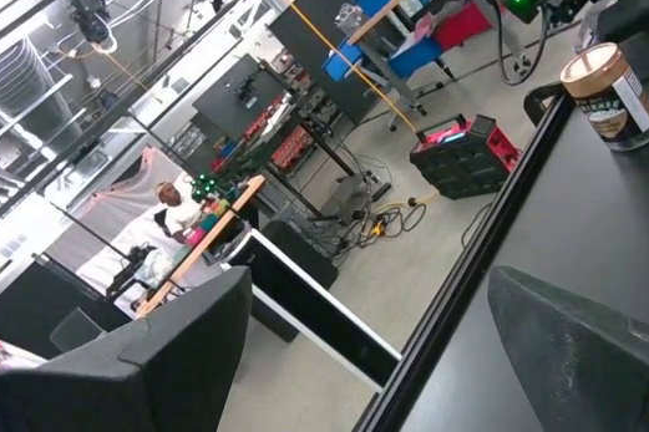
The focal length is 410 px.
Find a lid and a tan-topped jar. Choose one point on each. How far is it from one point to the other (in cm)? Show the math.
Lid: pixel (598, 57), depth ≈ 41.9 cm
Tan-topped jar: pixel (601, 82), depth ≈ 41.4 cm
Difference in the image plane ≈ 2.8 cm
Depth difference = 41.9 - 41.4 = 0.5 cm
Distance = √(difference in the image plane² + depth difference²) = √(2.8² + 0.5²) = 2.8 cm
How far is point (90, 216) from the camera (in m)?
3.320
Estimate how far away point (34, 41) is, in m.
3.453
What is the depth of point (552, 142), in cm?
58.1
